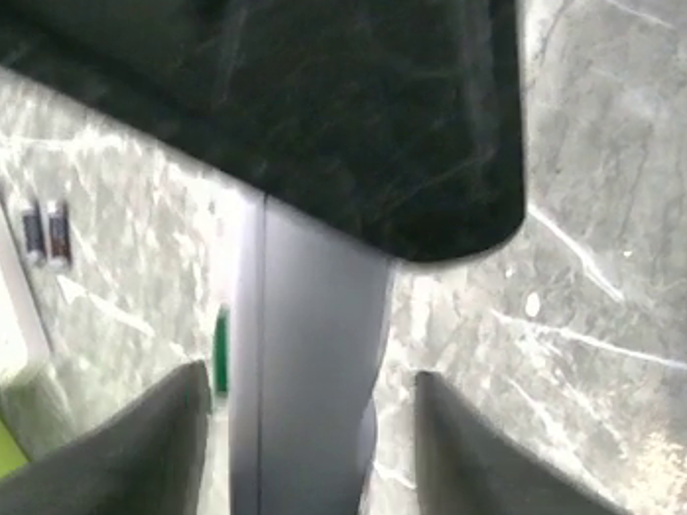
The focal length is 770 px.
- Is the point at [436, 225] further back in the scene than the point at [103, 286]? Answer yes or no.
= No.
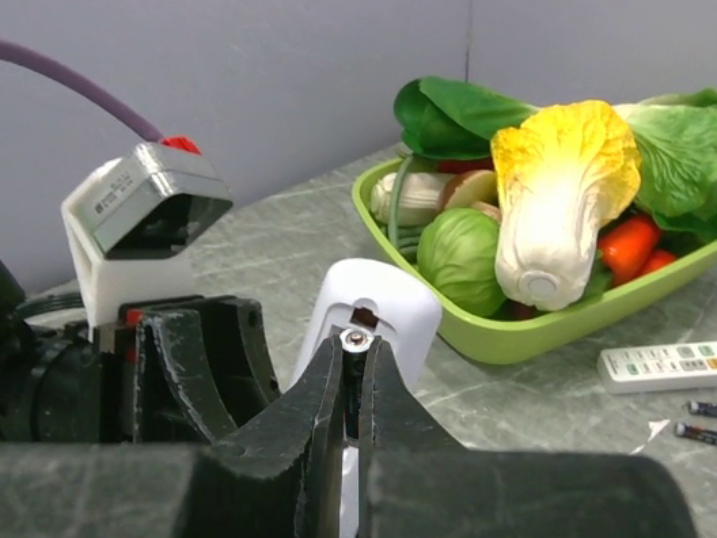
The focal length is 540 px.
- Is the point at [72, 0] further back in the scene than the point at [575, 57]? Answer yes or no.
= No.
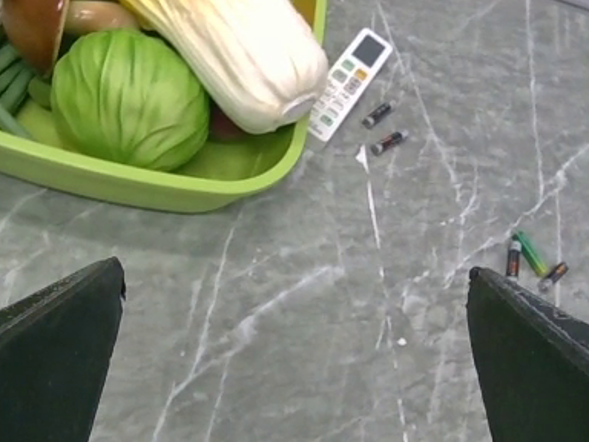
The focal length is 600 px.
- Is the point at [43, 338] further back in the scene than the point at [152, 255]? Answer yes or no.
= No.
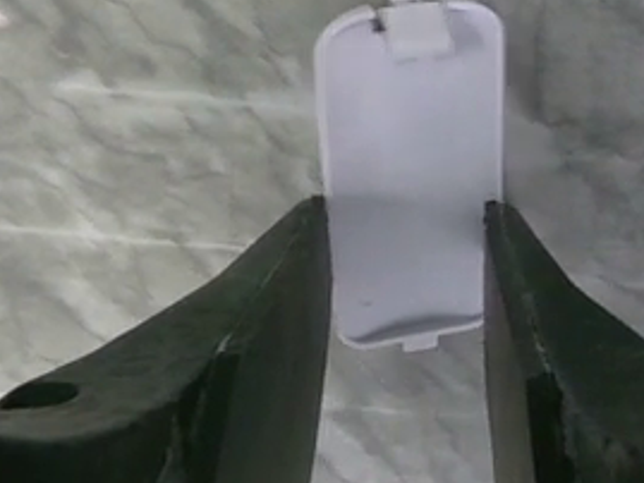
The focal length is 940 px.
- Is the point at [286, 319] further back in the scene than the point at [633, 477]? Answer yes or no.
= Yes.
